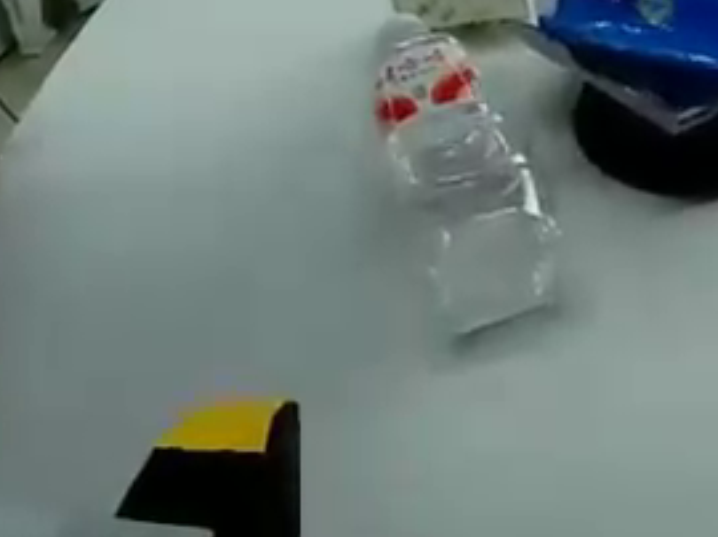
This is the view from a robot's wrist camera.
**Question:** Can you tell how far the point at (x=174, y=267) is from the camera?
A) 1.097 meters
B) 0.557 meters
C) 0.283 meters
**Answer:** C)

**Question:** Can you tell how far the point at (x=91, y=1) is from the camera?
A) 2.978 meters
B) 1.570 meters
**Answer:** A)

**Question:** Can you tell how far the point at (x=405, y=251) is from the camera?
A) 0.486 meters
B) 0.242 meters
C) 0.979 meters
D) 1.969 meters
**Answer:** B)

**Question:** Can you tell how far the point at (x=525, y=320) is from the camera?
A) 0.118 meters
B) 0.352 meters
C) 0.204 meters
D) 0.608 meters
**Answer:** C)

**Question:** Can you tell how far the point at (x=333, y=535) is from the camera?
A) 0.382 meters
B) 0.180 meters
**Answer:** B)

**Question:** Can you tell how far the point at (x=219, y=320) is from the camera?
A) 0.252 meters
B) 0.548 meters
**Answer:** A)

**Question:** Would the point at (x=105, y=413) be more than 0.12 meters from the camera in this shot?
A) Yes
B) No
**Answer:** A)

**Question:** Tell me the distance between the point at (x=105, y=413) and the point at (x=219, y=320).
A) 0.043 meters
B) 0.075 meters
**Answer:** B)

